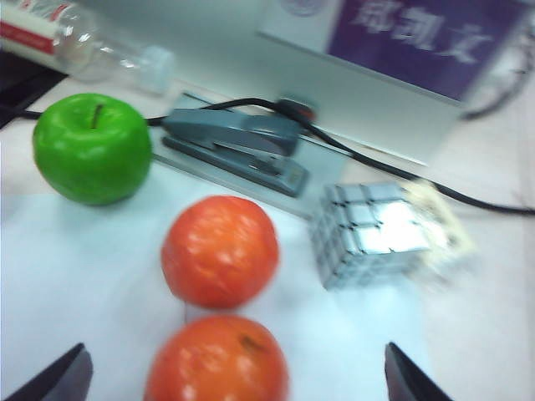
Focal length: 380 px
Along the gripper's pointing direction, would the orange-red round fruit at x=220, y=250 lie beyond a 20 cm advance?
Nope
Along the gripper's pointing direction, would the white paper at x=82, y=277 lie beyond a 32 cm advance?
Nope
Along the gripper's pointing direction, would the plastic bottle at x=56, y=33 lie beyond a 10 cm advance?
Yep
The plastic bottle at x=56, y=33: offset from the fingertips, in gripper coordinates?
18.8 cm left / 3.0 cm up / 29.8 cm forward
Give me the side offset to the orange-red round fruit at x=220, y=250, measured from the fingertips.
2.3 cm left
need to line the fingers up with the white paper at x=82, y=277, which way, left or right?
Left
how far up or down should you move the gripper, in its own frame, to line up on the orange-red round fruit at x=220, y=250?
5.6 cm down
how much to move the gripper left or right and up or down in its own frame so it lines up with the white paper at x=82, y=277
12.7 cm left / 10.5 cm down
